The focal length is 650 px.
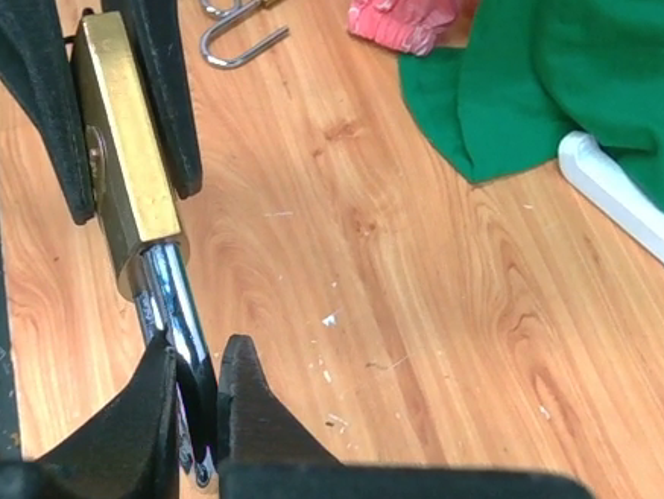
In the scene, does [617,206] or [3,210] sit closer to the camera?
[3,210]

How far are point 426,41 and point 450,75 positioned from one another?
3.6 cm

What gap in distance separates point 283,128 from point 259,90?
1.73 inches

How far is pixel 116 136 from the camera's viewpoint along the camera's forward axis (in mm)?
126

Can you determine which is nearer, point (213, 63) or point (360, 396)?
point (360, 396)

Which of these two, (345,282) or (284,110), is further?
(284,110)

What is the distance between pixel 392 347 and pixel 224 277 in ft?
0.432

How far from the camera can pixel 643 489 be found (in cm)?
45.9

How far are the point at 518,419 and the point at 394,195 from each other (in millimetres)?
189

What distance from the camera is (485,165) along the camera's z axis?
0.547 m

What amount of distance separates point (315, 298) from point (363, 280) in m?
0.040

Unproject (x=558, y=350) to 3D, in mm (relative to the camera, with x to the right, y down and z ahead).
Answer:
(160, 73, 495)

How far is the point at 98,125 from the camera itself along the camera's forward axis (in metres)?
0.132

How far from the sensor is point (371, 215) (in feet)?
1.710

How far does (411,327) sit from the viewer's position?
1.588ft

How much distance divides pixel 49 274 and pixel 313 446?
0.426 metres

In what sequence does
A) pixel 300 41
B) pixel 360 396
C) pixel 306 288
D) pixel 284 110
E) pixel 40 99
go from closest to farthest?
1. pixel 40 99
2. pixel 360 396
3. pixel 306 288
4. pixel 284 110
5. pixel 300 41

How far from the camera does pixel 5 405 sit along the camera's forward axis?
0.414 m

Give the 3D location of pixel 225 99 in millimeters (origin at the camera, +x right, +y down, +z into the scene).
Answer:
(-91, -127, 550)

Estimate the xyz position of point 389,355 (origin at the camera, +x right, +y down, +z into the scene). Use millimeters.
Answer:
(39, 75, 472)

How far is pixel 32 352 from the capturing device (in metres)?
0.429

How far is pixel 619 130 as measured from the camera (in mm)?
523

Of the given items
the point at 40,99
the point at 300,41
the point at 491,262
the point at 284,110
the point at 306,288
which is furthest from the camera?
the point at 300,41
